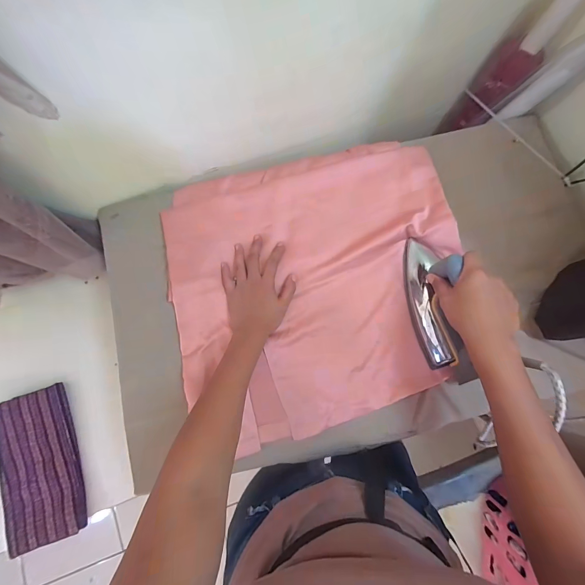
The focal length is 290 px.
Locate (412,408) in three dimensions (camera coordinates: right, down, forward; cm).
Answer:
(18.3, 17.6, 43.6)

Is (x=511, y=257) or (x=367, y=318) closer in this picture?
(x=367, y=318)

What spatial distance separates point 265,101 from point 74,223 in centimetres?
38.2

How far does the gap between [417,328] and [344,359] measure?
127 millimetres

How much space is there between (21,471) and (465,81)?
1118mm

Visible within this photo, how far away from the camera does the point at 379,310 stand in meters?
0.460

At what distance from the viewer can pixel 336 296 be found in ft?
1.509

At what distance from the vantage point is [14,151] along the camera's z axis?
13.43 inches

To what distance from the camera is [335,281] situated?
464 mm

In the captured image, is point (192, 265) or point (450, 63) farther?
point (450, 63)

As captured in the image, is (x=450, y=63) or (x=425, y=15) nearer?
(x=425, y=15)

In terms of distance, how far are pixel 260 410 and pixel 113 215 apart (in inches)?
16.28

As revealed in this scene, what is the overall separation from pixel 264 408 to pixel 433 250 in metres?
0.369

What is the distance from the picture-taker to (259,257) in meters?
0.469

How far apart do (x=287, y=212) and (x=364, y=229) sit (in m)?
0.136

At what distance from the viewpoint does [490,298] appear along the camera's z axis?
334 millimetres

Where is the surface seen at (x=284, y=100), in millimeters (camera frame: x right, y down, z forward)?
(-13, -336, 499)

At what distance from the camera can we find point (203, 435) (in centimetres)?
29.4

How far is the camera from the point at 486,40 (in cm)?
49.9

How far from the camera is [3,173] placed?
0.341 m

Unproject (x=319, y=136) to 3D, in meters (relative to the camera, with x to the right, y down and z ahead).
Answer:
(0.050, -0.290, 0.531)
